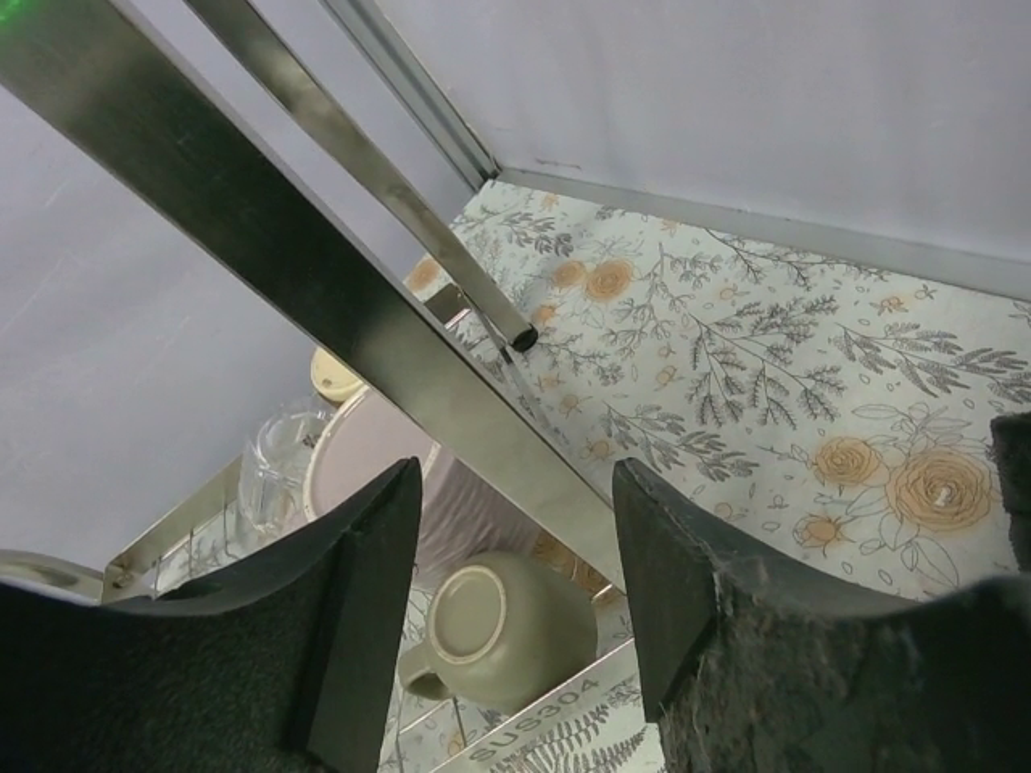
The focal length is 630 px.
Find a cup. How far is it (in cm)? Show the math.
Position in the image: (509, 627)
Edges: (432, 603), (566, 678)
Span in the image = sqrt((566 - 432)^2 + (678 - 603)^2) = 154 px
Actual span ≈ 6.4 cm
Distance from the camera = focal length * actual span / span in the image = 630 * 6.4 / 154 = 26.2 cm
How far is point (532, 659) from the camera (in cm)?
24.9
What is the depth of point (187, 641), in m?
0.047
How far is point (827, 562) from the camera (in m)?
0.294
